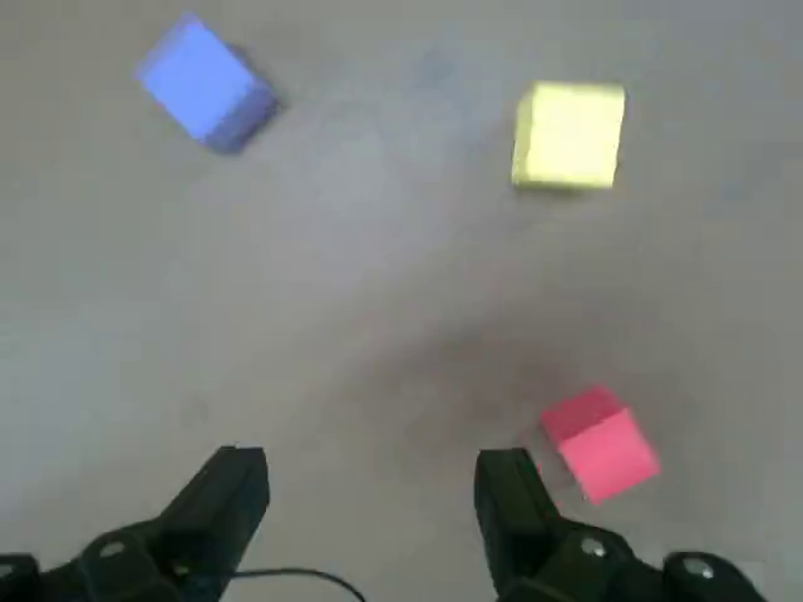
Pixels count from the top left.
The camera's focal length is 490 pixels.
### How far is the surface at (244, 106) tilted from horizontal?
86 degrees

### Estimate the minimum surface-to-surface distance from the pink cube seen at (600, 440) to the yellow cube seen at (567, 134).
166 mm

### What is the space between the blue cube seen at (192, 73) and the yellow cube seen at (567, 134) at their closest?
183 mm

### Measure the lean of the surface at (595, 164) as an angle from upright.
89 degrees

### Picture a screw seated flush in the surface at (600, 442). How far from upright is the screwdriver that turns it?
1 degree

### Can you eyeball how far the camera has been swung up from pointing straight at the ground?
10 degrees

